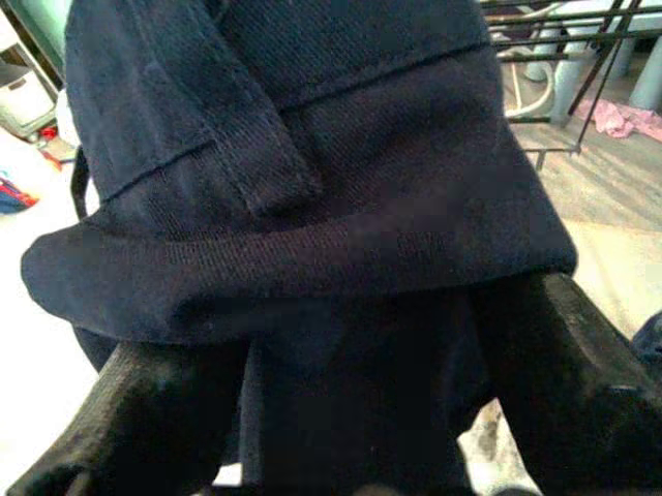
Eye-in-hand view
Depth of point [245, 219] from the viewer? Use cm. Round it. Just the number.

7

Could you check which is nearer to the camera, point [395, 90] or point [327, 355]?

point [395, 90]

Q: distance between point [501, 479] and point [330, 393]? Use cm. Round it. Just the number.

71

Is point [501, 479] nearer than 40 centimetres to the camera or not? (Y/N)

N

